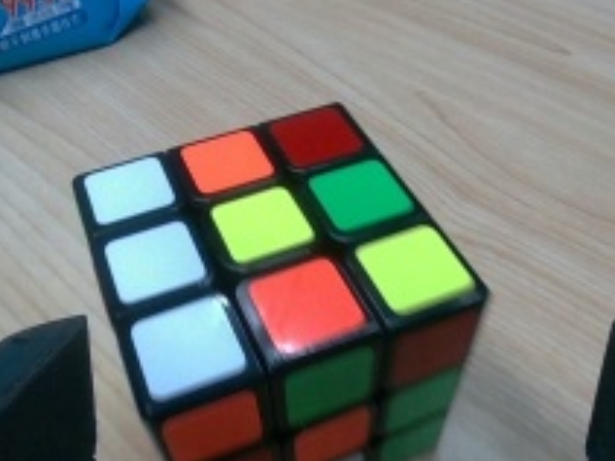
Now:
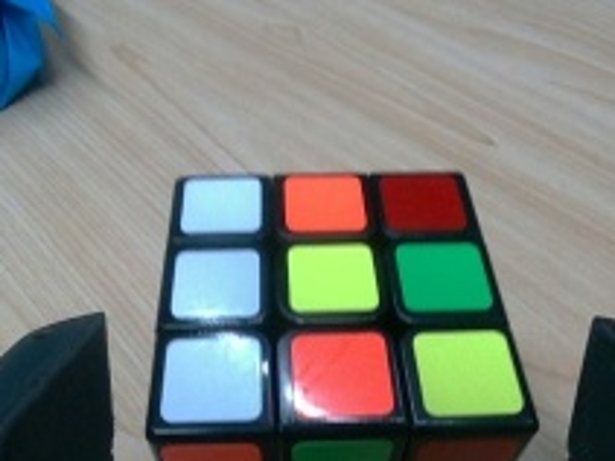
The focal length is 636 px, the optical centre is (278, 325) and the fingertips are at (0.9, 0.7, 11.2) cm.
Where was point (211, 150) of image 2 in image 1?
[310, 69]
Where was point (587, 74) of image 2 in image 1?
out of view
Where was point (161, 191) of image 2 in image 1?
[273, 103]
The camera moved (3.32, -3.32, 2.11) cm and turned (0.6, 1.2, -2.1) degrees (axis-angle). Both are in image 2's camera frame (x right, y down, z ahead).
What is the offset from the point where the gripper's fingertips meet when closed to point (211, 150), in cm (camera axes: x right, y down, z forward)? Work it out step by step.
Same point in image 1: (310, 69)
Lens distortion: small
With the camera's turn undone = (310, 69) rotated by (-0.6, -1.2, 2.1) degrees = (306, 78)
Parallax in x = 306 − 211 = 95 px
Pixels from centre = 306 − 278 = 28 px
Depth = (focal length × move right − pixels from centre × move ahead) / parallax = (636 × 3.32 − 28 × 2.11) / 95 = (2111.52 − 59.08) / 95 = 2052.44 / 95 = 21.6 cm
Right of the camera = (x − centre x) × depth / focal length = (211 − 278) × 21.6 / 636 = -2.3 cm
Down from the camera = (y − centre y) × depth / focal length = (150 − 325) × 21.6 / 636 = -5.9 cm
From the fingertips = (right, down, depth) − fingertips = (-2.3, -5.9, 21.6) − (0.9, 0.7, 11.2) = (-3.2, -6.6, 10.4) cm
Would closing now pinch that exact spot? no
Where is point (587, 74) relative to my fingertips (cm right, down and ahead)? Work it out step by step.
Same point in image 1: out of view, so can't triangulate
Depth by eye ≈ 24.2 cm
Right of the camera ≈ 11.9 cm
Down from the camera ≈ -9.7 cm
From the fingertips = (right, down, depth) − fingertips = (11.9, -9.7, 24.2) − (0.9, 0.7, 11.2) = (11.0, -10.4, 13.0) cm
Would closing now pinch that exact spot? no
